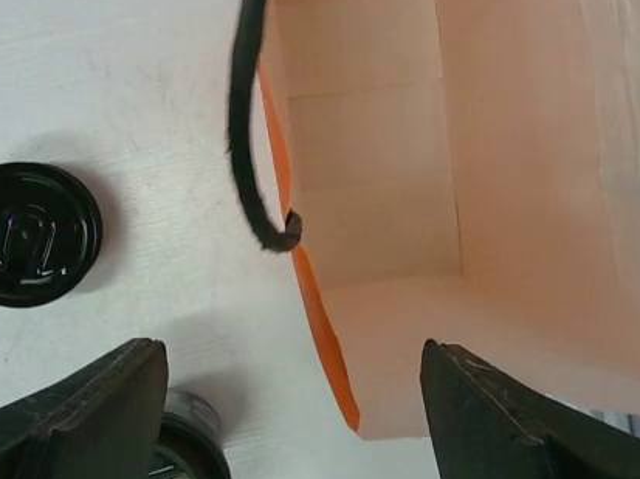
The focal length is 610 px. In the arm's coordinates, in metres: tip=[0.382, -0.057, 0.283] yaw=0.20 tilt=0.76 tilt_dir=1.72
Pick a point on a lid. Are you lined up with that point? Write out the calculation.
Lid: pixel (24, 223)
Spot straight below the gripper: (269, 219)
Offset right in the picture ≈ -0.156 m
Offset up in the picture ≈ 0.000 m
Picture right, in the arm's axes = (cos(yaw), sin(yaw)) = (cos(0.20), sin(0.20)) = (0.980, 0.199)
Picture up, in the arm's axes = (-sin(yaw), cos(yaw)) = (-0.199, 0.980)
Move = offset right · picture right + offset up · picture up = -0.156 · (0.980, 0.199) + 0.000 · (-0.199, 0.980) = (-0.153, -0.031) m
New position = tip + move = (0.382, -0.057) + (-0.153, -0.031) = (0.229, -0.088) m
Distance to move = √((-0.153)² + (-0.031)²) = 0.156 m
Lined up (within 0.02 m)? 0.156 ≥ 0.02, so no
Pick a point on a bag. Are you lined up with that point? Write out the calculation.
Bag: pixel (454, 118)
Spot straight below the gripper: (269, 219)
Offset right in the picture ≈ 0.125 m
Offset up in the picture ≈ 0.071 m
Picture right, in the arm's axes = (cos(yaw), sin(yaw)) = (cos(0.20), sin(0.20)) = (0.980, 0.199)
Picture up, in the arm's axes = (-sin(yaw), cos(yaw)) = (-0.199, 0.980)
Move = offset right · picture right + offset up · picture up = 0.125 · (0.980, 0.199) + 0.071 · (-0.199, 0.980) = (0.108, 0.094) m
New position = tip + move = (0.382, -0.057) + (0.108, 0.094) = (0.490, 0.037) m
Distance to move = √(0.108² + 0.094²) = 0.143 m
Lined up (within 0.02 m)? 0.143 ≥ 0.02, so no
